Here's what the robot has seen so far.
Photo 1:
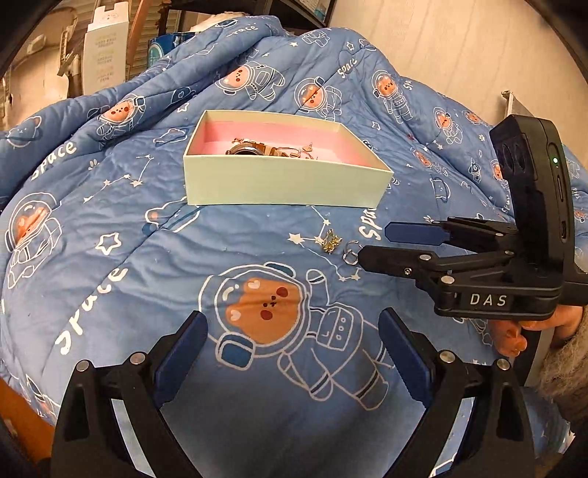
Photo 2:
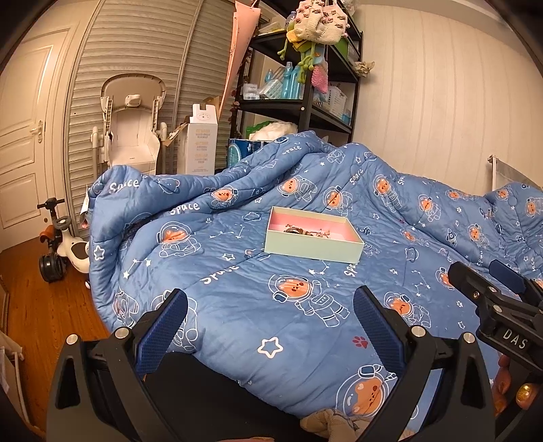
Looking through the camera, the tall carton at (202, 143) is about 700 mm away.
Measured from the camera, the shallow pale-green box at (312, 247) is 400 mm away.
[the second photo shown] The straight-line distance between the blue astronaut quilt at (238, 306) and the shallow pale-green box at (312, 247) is 202 mm.
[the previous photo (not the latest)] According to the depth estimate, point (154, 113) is 251 mm from the camera.
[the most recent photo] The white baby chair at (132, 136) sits 1098 mm from the camera.
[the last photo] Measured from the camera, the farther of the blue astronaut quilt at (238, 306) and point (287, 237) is point (287, 237).
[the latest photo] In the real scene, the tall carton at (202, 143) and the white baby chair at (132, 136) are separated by 862 mm, point to point.
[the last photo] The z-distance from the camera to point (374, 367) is 179 mm.
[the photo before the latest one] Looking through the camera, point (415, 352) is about 72 mm away.
